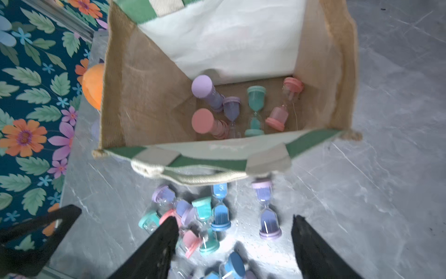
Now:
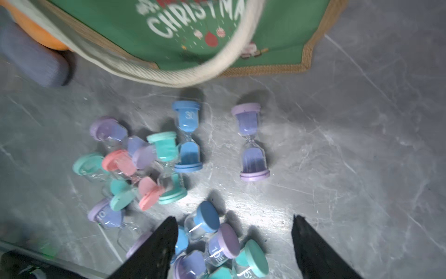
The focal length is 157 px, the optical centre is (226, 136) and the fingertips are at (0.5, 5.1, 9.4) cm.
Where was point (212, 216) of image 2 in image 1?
[239, 265]
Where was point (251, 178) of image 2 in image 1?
[268, 237]
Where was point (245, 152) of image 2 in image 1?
[262, 214]
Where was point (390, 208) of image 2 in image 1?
[379, 263]
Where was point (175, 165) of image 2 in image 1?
[211, 224]
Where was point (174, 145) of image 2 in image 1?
[210, 207]
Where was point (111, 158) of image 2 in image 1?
[165, 217]
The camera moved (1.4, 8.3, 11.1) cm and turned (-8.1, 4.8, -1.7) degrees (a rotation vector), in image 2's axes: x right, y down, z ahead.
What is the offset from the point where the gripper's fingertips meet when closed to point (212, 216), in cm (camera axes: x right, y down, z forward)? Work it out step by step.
In image 1: (239, 265)
Lens distortion: small, but non-square pixels can throw off triangulation
Estimated depth ≈ 24.3 cm
Right of the camera ≈ -2.2 cm
Down from the camera ≈ 11.6 cm
Offset = (right, down, depth) - fingertips = (-2.2, 11.6, 24.3) - (0.5, 5.1, 9.4) = (-2.7, 6.5, 14.9) cm
Between the fingers? no
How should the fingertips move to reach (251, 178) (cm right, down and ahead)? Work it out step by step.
In image 1: (268, 237)
Lens distortion: small, but non-square pixels can throw off triangulation
Estimated depth ≈ 22.2 cm
Right of the camera ≈ 3.6 cm
Down from the camera ≈ 5.5 cm
Offset = (right, down, depth) - fingertips = (3.6, 5.5, 22.2) - (0.5, 5.1, 9.4) = (3.1, 0.4, 12.8) cm
Between the fingers? no
